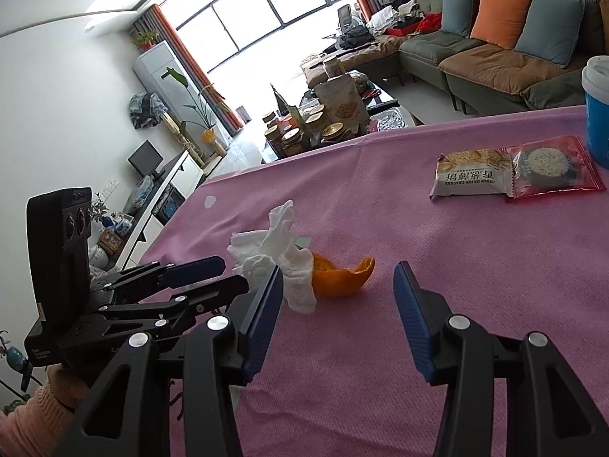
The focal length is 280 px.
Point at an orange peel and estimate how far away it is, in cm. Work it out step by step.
Location: (341, 274)
Endpoints: (311, 274), (368, 279)
Apparent size = √((368 − 311)² + (279 − 274)²) = 57 px
Physical size ≈ 3.4 cm
Distance from the camera = focal length × physical size / apparent size = 280 × 3.4 / 57 = 16.7 cm
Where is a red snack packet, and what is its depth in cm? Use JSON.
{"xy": [551, 167], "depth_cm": 15.4}
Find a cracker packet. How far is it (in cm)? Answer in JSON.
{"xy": [468, 172], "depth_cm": 18.2}
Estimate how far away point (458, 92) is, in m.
1.315
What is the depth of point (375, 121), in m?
0.996
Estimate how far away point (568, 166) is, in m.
0.147
